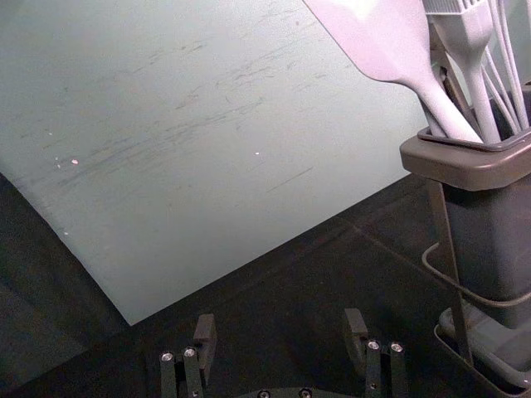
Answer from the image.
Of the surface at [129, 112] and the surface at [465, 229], the surface at [465, 229] is lower.
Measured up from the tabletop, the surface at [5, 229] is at 0.152m.
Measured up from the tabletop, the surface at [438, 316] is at 0.000m.
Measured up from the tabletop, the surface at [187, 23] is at 0.325m.
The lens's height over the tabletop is 0.348m.
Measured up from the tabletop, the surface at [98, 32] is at 0.361m.
